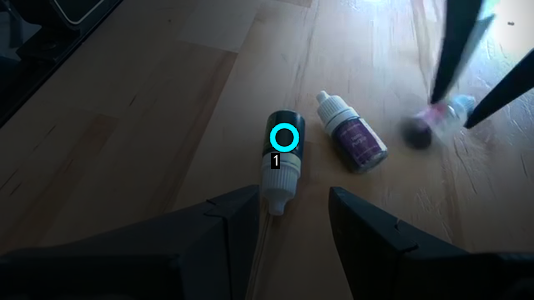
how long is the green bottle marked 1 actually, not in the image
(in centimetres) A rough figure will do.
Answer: close to 5 cm
